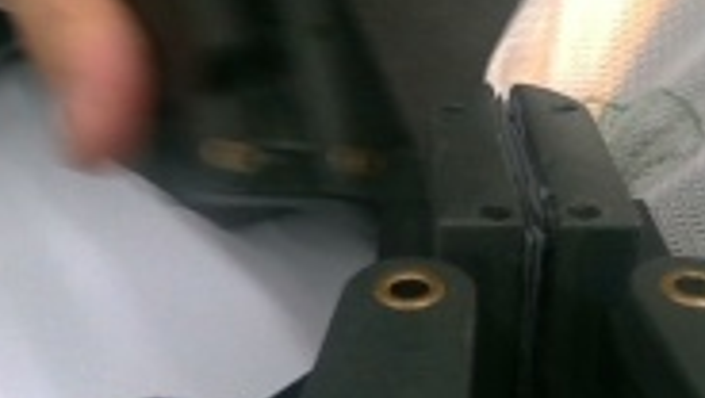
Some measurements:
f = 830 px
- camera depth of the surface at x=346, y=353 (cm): 6.7
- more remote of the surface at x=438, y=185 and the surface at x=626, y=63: surface at x=626, y=63
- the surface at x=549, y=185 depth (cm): 8.6
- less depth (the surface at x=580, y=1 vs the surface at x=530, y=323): surface at x=530, y=323
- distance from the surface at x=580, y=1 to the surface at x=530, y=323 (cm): 8.1
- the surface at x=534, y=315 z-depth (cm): 8.5
